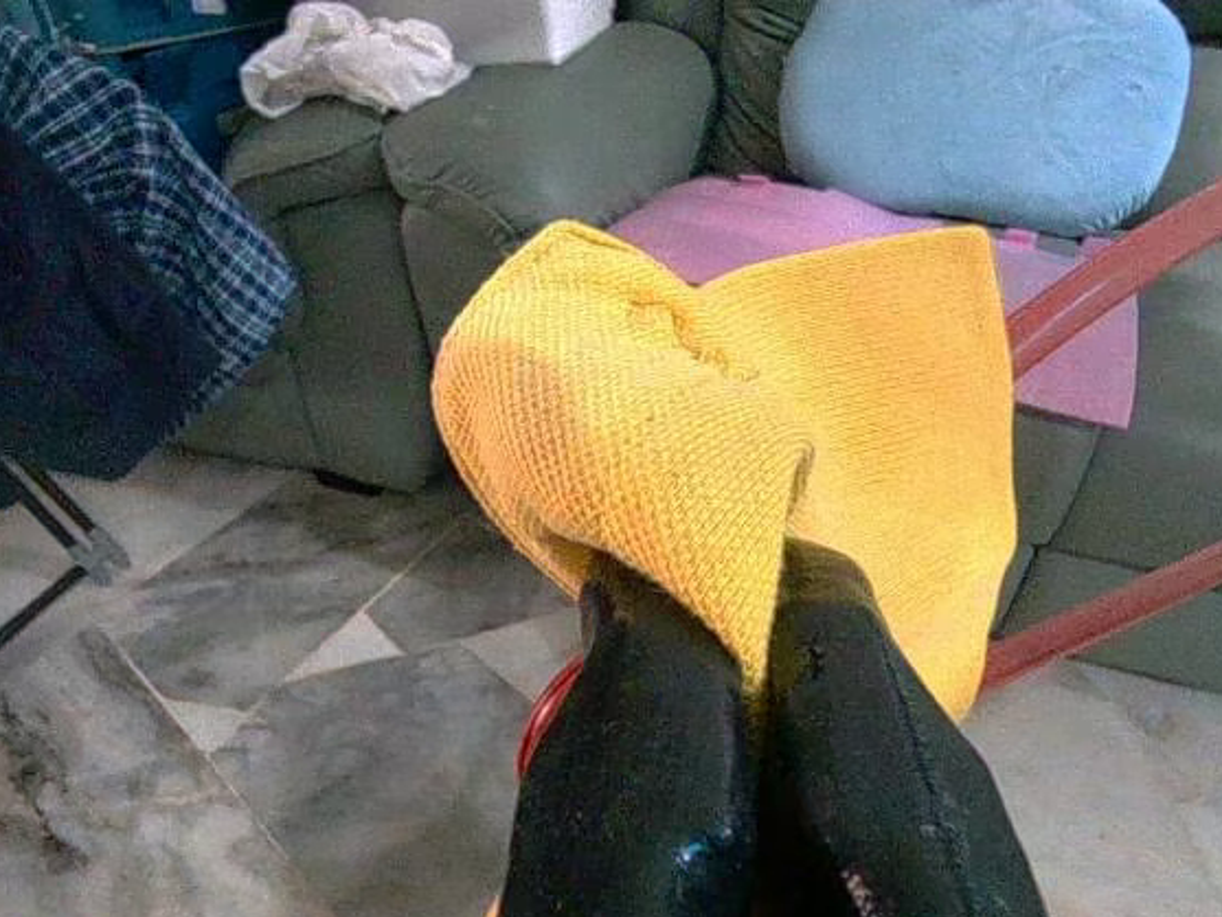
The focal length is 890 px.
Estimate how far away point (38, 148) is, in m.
0.647
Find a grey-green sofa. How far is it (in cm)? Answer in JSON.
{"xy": [499, 200], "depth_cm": 91.1}
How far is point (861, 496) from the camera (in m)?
0.131
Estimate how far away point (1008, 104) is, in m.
1.017
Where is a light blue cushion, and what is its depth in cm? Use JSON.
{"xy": [983, 97], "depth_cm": 102.1}
